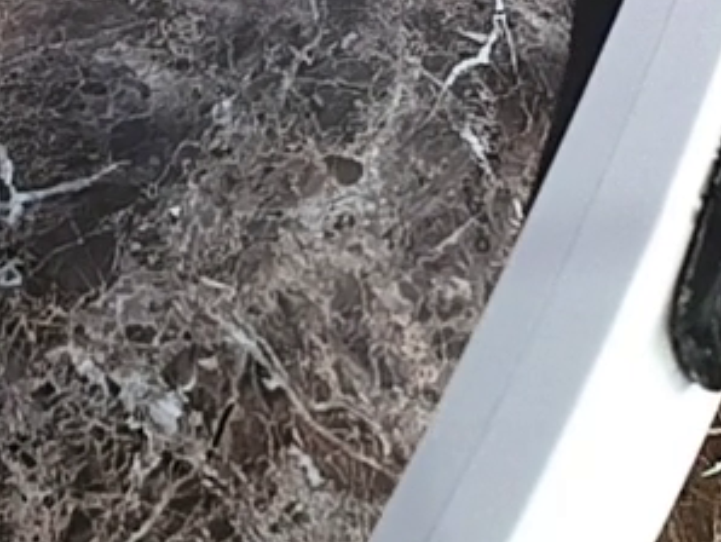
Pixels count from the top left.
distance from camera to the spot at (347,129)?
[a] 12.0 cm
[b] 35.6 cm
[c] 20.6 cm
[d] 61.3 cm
b
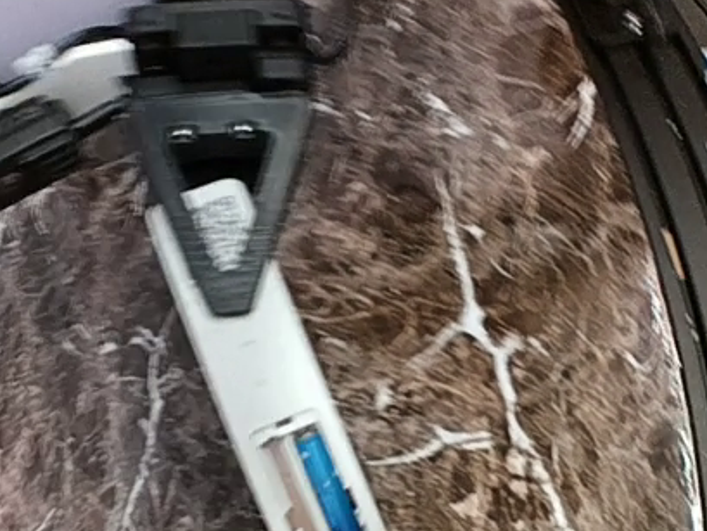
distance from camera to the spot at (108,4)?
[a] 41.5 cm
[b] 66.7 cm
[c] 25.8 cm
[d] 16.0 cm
b
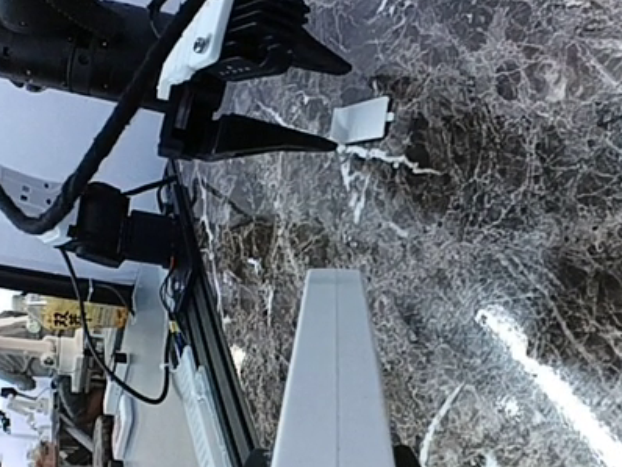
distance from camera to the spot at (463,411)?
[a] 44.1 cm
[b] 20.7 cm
b
